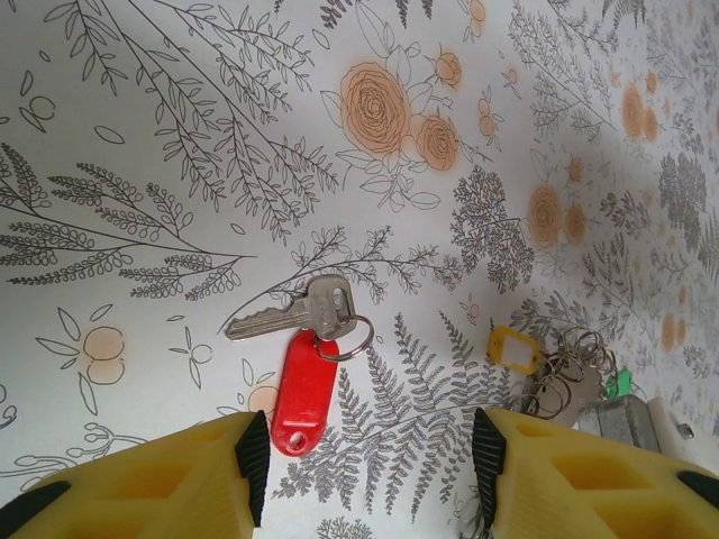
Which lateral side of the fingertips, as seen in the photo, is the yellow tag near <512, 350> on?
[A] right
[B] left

A

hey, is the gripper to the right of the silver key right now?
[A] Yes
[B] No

A

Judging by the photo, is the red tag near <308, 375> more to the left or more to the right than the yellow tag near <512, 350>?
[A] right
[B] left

B

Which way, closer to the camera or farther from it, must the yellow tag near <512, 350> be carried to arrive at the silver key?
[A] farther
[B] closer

B

